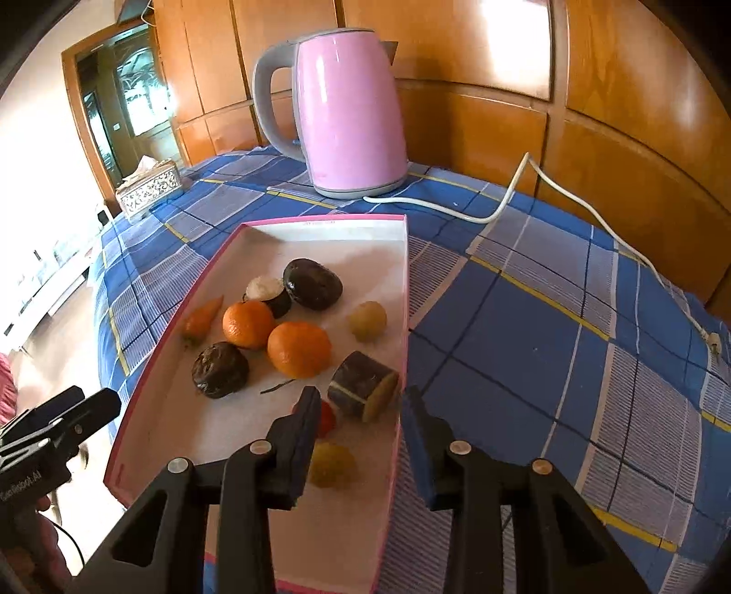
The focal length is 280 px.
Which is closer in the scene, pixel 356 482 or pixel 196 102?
pixel 356 482

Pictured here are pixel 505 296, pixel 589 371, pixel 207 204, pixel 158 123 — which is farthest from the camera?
pixel 158 123

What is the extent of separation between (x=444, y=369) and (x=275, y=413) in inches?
4.62

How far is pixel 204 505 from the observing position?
0.060 metres

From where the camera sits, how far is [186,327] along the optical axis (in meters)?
0.203

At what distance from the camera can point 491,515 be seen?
4.8 centimetres

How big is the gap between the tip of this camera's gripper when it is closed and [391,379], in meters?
0.025

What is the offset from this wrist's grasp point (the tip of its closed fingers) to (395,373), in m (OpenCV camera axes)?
(0.019, -0.006, 0.022)

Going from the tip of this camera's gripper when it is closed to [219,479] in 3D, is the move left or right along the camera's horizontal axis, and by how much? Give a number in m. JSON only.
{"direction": "left", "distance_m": 0.042}

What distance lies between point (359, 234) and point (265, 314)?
0.137 m

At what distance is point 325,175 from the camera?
340mm

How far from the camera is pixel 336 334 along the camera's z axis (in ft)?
0.680

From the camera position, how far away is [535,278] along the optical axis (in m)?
0.235

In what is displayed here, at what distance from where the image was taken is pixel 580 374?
0.557 ft

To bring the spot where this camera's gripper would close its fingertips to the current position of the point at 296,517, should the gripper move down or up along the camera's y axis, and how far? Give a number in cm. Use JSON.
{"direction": "down", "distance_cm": 7.5}

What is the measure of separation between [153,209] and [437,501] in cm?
75.5

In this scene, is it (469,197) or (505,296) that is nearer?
(505,296)

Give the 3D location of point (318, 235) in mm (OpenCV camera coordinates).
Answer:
(-43, -88, 286)

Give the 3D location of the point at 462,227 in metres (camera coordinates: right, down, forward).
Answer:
(0.115, -0.103, 0.289)

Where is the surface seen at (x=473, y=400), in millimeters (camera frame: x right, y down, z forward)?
(76, 54, 170)

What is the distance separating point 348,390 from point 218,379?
90 millimetres

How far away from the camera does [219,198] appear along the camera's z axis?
0.449 meters

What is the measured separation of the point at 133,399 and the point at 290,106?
2.314 feet

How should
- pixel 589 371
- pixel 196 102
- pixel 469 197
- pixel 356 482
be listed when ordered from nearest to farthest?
pixel 356 482, pixel 589 371, pixel 469 197, pixel 196 102

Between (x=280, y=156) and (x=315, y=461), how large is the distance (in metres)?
0.644

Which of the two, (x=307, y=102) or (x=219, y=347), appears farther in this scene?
(x=307, y=102)

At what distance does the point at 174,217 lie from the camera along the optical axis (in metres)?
0.443
